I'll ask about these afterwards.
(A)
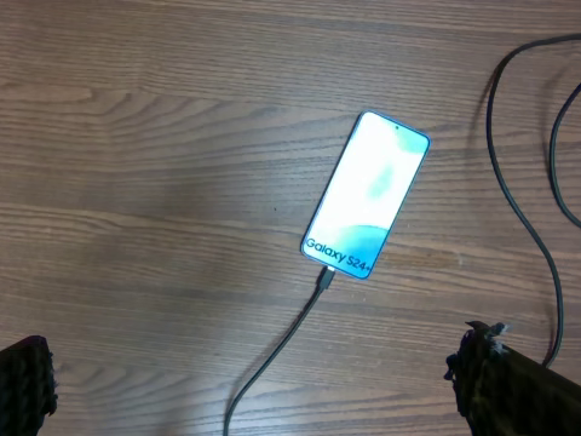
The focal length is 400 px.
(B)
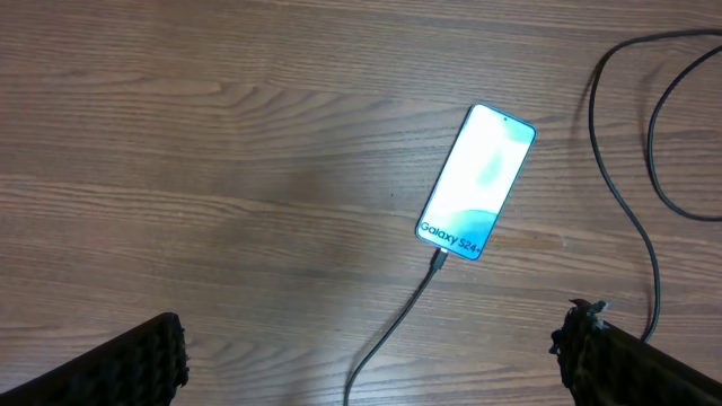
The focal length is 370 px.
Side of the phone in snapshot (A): right.
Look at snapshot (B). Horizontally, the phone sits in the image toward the right.
